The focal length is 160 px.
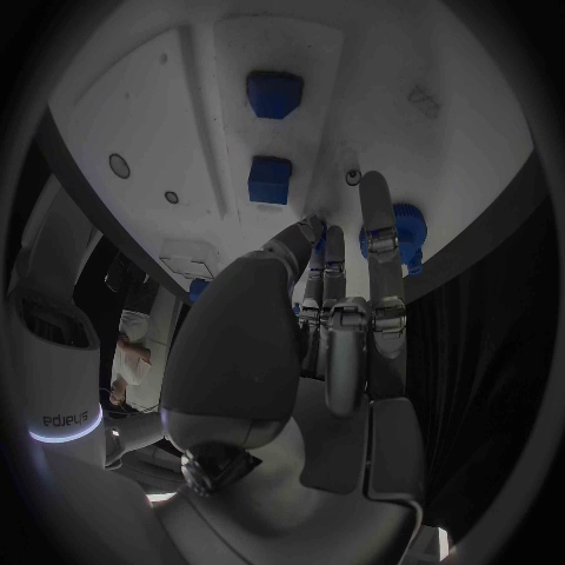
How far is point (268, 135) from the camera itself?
2.74 inches

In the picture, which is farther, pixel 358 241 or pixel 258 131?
pixel 358 241

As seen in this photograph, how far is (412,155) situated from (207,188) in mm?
138

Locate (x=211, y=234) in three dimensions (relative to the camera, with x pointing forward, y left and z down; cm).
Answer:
(15.9, 8.0, -4.1)

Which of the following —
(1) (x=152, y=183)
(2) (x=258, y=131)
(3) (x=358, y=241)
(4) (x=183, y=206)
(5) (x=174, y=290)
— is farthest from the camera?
(5) (x=174, y=290)

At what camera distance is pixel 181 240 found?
17.1 centimetres

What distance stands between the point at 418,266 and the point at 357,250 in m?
0.07

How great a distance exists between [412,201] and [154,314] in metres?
2.22

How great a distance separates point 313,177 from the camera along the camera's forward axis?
3.79 inches

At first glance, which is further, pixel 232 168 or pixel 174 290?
pixel 174 290

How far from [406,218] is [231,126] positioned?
125mm

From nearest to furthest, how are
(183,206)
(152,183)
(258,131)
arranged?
(258,131) → (152,183) → (183,206)

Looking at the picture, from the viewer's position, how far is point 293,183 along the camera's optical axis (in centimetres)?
9.4

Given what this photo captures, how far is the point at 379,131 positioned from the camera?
64 mm

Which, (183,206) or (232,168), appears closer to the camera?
(232,168)

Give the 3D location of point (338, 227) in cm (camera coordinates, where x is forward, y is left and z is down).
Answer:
(12.7, -4.4, -3.7)

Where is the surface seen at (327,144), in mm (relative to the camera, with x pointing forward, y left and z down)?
(77, -24, -64)

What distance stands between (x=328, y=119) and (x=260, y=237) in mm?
95

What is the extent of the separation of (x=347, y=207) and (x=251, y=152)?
0.251 ft

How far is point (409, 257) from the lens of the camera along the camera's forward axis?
11.7 centimetres

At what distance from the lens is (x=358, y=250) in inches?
6.04

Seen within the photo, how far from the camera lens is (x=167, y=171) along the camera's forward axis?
84mm

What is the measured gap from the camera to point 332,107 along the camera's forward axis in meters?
0.06
